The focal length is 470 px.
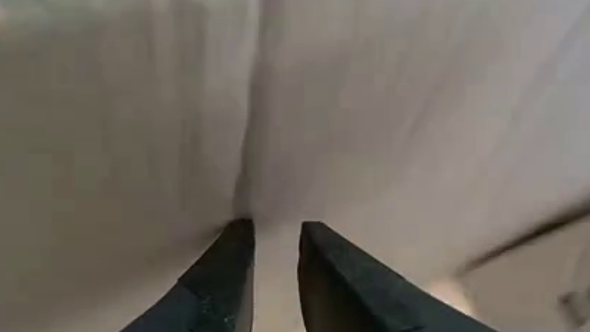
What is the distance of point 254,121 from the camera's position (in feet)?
0.31

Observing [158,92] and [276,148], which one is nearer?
[158,92]

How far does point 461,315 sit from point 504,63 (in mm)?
79

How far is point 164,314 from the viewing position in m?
0.06

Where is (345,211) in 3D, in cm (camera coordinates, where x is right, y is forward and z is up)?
(1.3, 13.1, -1.3)

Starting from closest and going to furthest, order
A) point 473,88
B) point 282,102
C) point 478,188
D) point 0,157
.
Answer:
1. point 0,157
2. point 282,102
3. point 473,88
4. point 478,188

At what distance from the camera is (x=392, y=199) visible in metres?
0.14

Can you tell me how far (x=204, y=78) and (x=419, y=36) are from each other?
49 millimetres

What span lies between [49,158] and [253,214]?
0.05m

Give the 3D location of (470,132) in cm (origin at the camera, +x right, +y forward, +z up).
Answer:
(4.8, 13.6, 0.9)

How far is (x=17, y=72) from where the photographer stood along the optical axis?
0.204ft

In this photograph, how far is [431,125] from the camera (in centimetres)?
12.5

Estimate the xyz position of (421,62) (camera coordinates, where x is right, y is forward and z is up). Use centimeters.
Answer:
(2.8, 10.9, 2.3)

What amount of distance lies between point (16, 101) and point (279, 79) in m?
0.05

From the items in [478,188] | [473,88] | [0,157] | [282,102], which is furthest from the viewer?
[478,188]

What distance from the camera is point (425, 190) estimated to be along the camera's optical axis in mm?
145

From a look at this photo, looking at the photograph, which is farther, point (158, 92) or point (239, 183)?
point (239, 183)

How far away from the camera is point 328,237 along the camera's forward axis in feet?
0.31

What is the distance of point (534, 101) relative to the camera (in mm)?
140

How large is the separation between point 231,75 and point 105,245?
0.150ft

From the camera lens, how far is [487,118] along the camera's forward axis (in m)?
0.14

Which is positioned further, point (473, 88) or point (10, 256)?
point (473, 88)

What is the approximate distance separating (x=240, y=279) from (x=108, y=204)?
3.4 cm
